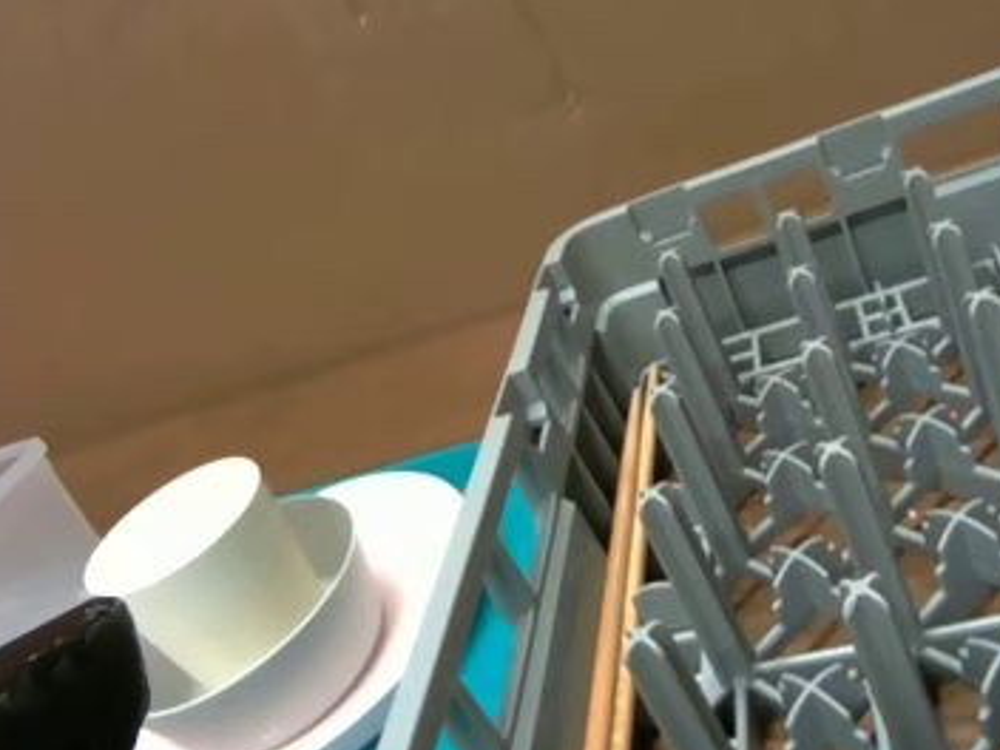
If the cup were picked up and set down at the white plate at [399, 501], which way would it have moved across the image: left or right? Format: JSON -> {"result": "right"}
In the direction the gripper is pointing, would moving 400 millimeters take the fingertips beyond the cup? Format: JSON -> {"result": true}
